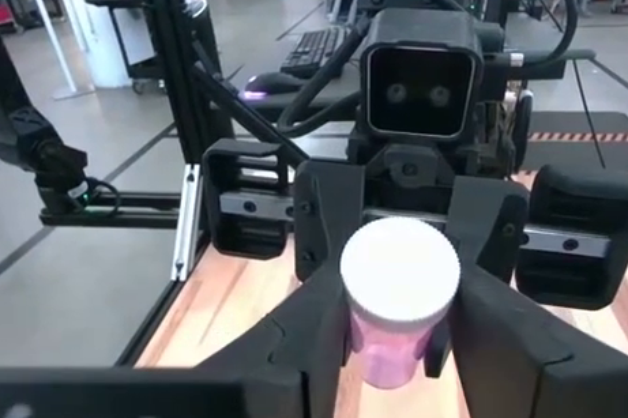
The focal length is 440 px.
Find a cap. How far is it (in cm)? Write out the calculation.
Pixel: (401, 270)
Endpoints: (344, 246), (452, 300)
Apparent size = √((452 - 344)² + (300 - 246)²) = 121 px
Actual size ≈ 2.5 cm
Depth = focal length × actual size / apparent size = 440 × 2.5 / 121 = 9.1 cm
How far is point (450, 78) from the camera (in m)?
0.180
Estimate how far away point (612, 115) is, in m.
3.097
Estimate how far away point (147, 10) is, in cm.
48.8
